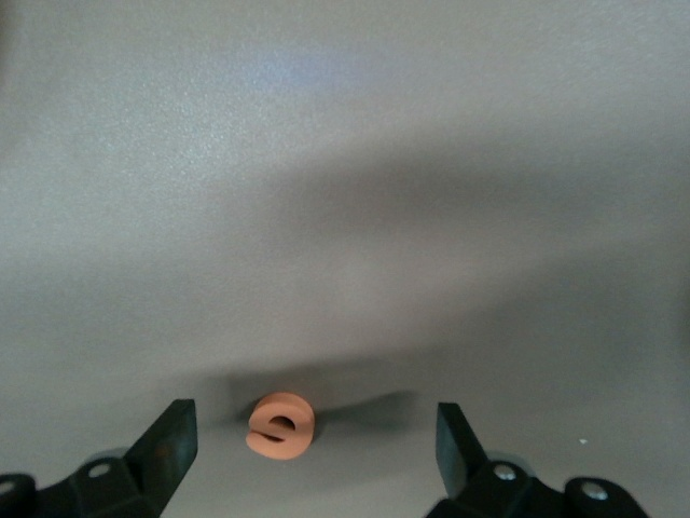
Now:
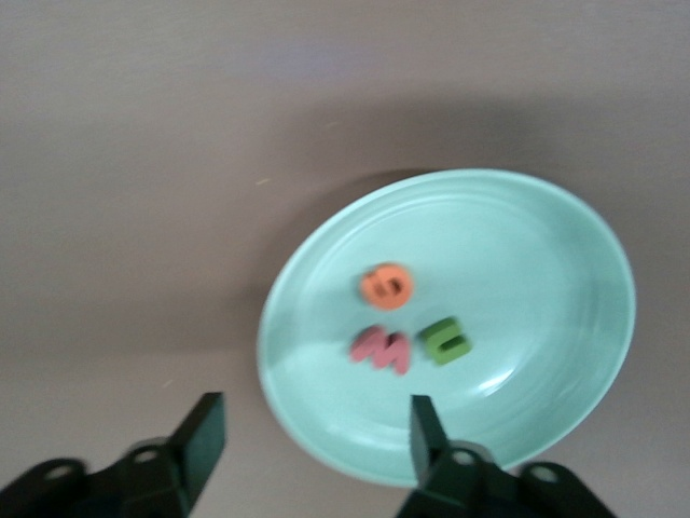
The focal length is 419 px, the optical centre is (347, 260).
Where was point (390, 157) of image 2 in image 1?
out of view
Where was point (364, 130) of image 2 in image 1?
out of view
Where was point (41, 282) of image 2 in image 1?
[416, 308]
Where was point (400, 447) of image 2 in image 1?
out of view
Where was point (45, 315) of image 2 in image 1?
[416, 360]
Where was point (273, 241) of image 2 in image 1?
out of view
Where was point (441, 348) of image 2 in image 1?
out of view
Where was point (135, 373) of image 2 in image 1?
[535, 434]
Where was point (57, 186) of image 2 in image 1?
[456, 151]
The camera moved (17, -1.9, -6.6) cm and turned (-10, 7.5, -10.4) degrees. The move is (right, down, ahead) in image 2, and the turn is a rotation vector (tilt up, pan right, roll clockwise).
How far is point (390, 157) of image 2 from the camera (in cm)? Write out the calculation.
Match in image 1: out of view, so can't triangulate
Estimated depth: about 20.5 cm
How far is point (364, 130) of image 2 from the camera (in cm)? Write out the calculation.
Match in image 1: out of view, so can't triangulate
Estimated depth: about 20.0 cm
